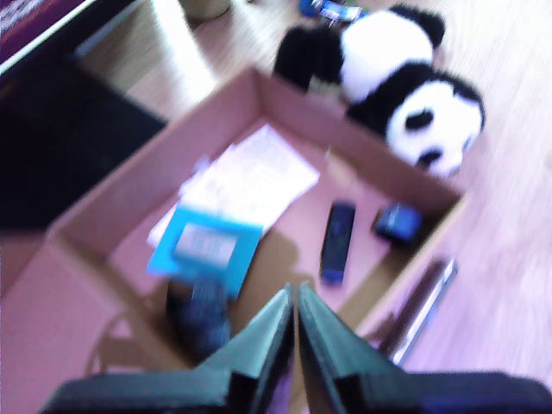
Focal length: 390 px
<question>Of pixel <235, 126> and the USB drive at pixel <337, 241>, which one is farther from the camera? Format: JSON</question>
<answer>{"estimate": "pixel <235, 126>"}</answer>
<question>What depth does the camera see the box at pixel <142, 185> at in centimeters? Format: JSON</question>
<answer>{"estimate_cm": 30.2}</answer>
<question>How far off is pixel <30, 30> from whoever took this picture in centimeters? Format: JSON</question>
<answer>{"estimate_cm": 24.6}</answer>
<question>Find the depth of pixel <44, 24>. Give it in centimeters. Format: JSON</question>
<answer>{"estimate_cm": 25.1}</answer>
